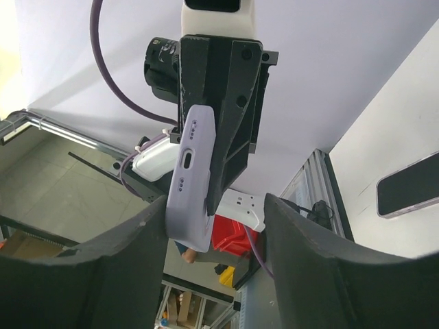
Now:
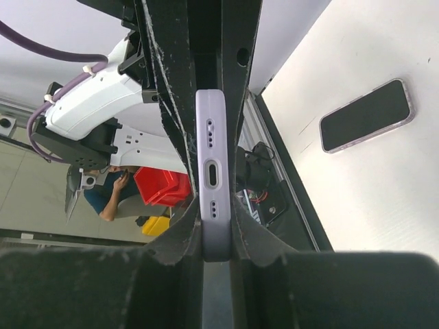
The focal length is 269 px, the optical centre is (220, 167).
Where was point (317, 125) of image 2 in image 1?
[375, 187]
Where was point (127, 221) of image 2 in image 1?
[205, 266]
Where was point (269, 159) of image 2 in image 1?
[328, 219]
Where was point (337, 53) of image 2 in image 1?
[401, 116]
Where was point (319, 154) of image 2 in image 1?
[374, 218]
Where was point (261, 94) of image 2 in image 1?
[329, 153]
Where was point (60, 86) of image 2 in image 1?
[148, 140]
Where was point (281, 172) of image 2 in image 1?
[338, 233]
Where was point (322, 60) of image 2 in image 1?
[386, 122]
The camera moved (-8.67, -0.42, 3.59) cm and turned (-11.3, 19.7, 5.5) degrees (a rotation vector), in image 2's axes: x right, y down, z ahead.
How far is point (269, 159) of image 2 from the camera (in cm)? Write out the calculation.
Same point in image 1: (328, 219)
Lens distortion: small
Without the rotation = (328, 219) rotated by (11.3, -19.7, -5.5) degrees = (231, 158)
Shift in x = 231 - 269 = -38 px
Pixels from centre = 231 - 220 = 11 px
Depth = (focal length * move right - pixels from centre * move ahead) / shift = (269 * (-8.67) - 11 * 3.59) / (-38) = (-2332.23 - 39.49) / (-38) = -2371.72 / (-38) = 62.4 cm
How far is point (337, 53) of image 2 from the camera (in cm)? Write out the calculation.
Same point in image 1: (401, 116)
Lens distortion: small
Without the rotation = (401, 116) rotated by (11.3, -19.7, -5.5) degrees = (287, 58)
Shift in x = 287 - 337 = -50 px
Pixels from centre = 287 - 220 = 67 px
Depth = (focal length * move right - pixels from centre * move ahead) / shift = (269 * (-8.67) - 67 * 3.59) / (-50) = (-2332.23 - 240.53) / (-50) = -2572.76 / (-50) = 51.5 cm
